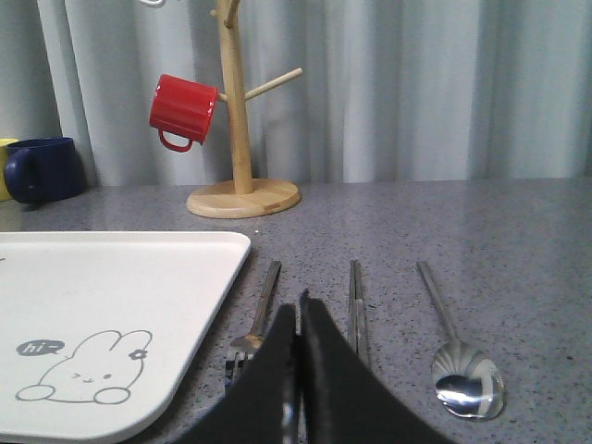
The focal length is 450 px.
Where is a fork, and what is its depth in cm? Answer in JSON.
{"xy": [243, 347], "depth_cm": 26.4}
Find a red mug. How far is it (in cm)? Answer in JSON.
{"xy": [181, 110], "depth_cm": 51.9}
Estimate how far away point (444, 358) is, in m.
0.268
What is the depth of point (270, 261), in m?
0.423
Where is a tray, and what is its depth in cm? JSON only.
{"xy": [107, 312], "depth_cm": 34.8}
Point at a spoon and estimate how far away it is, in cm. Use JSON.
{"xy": [465, 376], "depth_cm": 25.0}
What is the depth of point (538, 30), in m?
0.590
